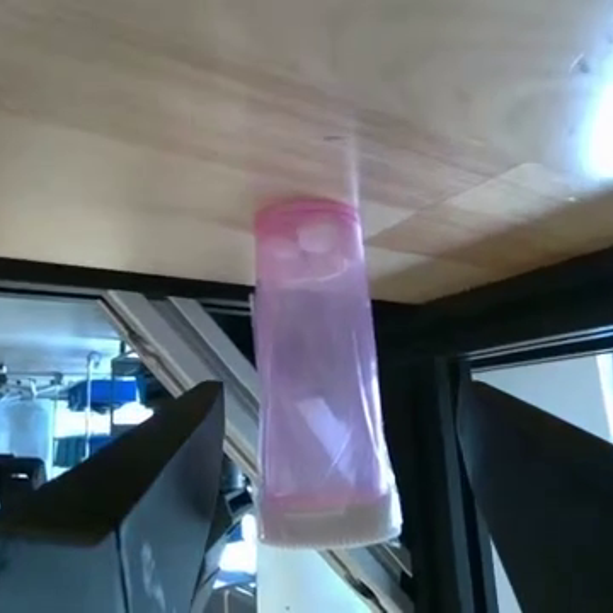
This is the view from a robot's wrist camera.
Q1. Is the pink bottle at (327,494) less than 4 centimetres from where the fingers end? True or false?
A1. true

